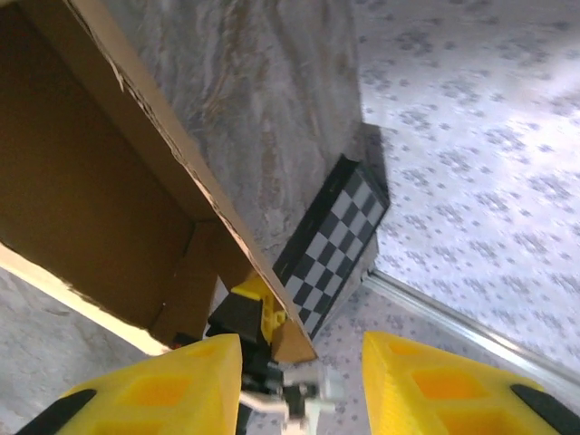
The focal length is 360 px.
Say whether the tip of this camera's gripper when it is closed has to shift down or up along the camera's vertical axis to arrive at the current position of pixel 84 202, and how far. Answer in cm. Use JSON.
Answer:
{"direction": "up", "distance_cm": 4.7}

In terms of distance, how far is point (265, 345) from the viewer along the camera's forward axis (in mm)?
302

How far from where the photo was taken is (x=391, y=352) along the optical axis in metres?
0.077

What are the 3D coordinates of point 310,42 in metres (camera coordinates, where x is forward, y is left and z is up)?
(0.462, -0.021, 0.230)

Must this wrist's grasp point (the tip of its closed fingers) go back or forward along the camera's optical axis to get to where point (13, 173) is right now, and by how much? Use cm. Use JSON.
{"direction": "forward", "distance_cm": 13.6}

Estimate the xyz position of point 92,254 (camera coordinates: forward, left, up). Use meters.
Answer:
(0.285, 0.162, -0.029)

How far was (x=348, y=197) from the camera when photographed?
593mm

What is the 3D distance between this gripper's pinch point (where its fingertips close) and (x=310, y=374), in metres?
0.193

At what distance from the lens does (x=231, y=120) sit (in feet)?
1.369

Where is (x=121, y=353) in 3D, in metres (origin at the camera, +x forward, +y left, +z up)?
(0.425, 0.208, -0.164)

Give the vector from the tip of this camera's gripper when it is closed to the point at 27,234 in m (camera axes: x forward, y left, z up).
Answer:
(0.141, 0.179, 0.024)

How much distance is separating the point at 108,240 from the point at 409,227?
579mm

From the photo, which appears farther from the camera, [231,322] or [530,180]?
[530,180]

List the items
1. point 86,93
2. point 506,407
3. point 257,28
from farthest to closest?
1. point 257,28
2. point 86,93
3. point 506,407

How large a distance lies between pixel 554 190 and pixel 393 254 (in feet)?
1.316

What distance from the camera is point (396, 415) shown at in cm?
6.3

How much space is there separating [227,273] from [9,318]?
199 mm

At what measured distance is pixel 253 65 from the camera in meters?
0.412

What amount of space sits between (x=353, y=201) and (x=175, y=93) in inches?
13.82

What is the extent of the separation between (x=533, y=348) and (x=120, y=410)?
862 millimetres

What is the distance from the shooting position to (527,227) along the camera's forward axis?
20.99 inches

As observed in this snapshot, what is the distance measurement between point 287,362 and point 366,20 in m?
0.450

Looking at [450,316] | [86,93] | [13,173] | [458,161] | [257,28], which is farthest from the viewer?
[450,316]

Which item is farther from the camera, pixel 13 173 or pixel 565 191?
pixel 565 191

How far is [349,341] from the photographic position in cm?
85.0

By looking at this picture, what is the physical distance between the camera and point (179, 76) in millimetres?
354

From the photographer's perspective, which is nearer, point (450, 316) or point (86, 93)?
point (86, 93)
